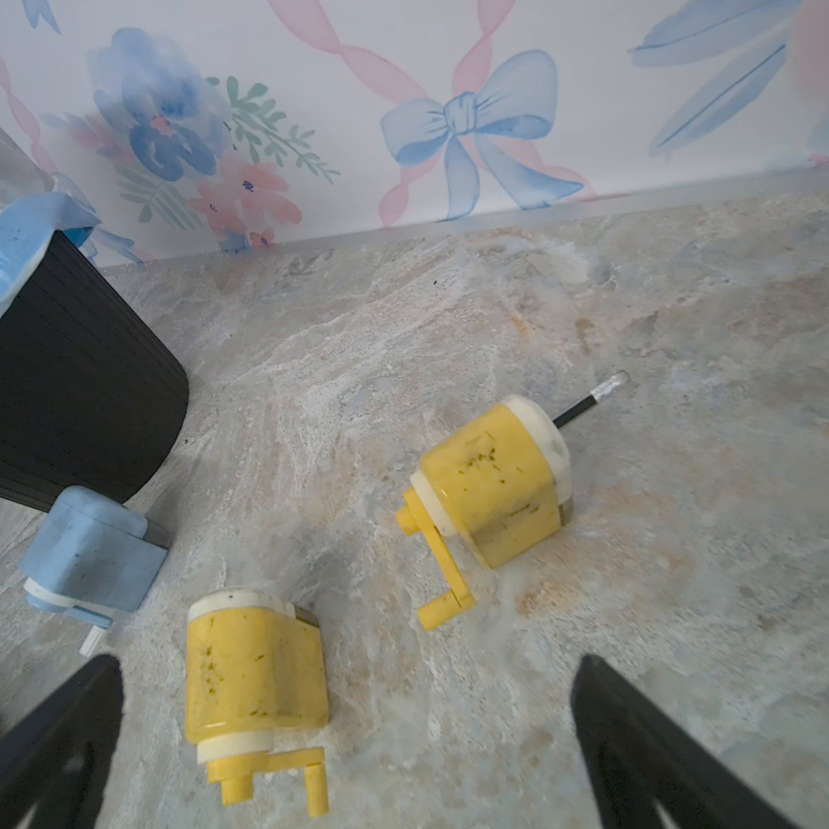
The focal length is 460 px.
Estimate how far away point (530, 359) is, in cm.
33.0
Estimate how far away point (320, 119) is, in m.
0.426
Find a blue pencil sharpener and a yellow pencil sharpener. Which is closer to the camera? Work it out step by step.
Blue pencil sharpener: at (95, 554), depth ≈ 32.1 cm
Yellow pencil sharpener: at (256, 686), depth ≈ 21.8 cm
Compare the depths: 21.8 < 32.1
Answer: yellow pencil sharpener
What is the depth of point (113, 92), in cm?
47.4
